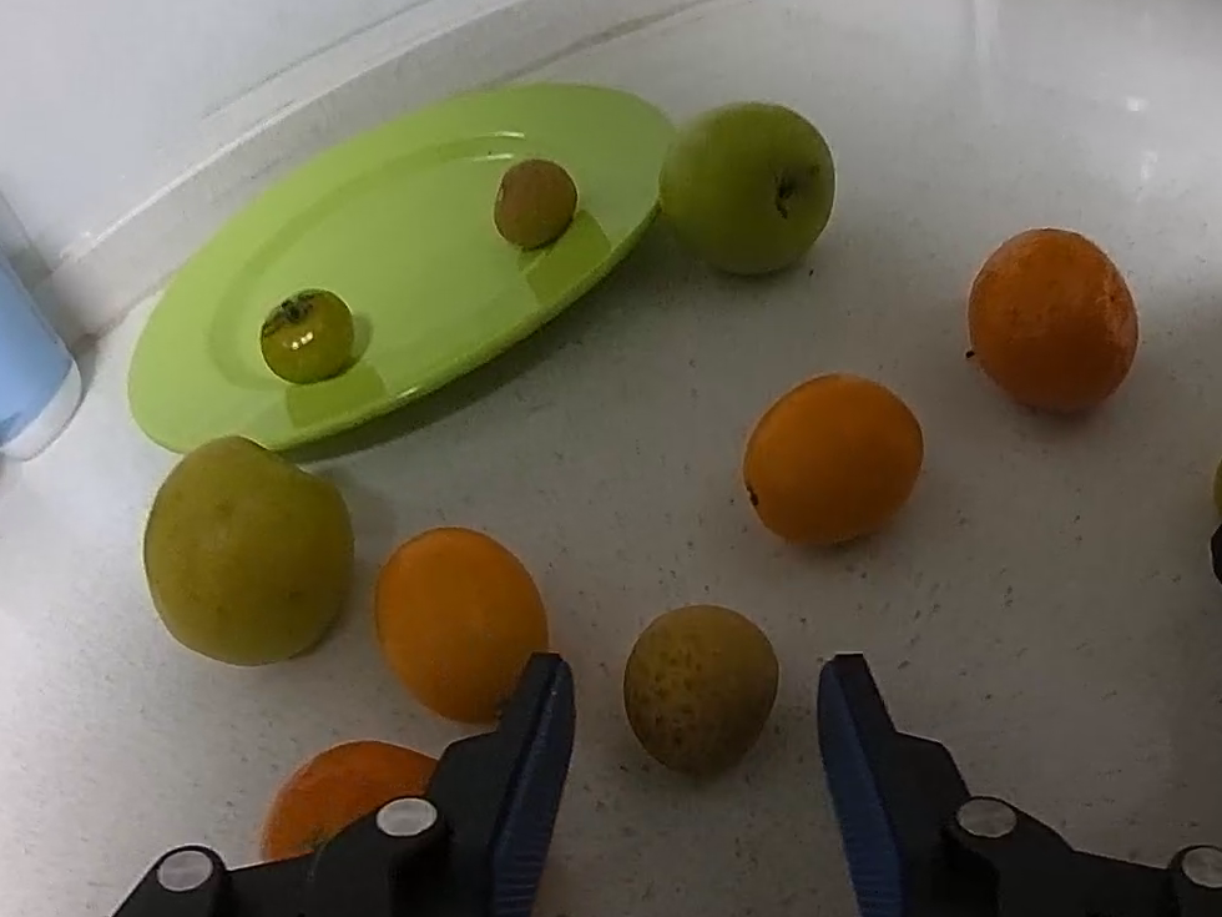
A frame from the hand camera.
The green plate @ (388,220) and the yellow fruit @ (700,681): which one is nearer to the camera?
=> The yellow fruit
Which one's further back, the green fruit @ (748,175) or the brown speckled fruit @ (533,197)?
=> The brown speckled fruit
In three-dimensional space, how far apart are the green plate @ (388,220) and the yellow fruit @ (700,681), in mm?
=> Approx. 246 millimeters
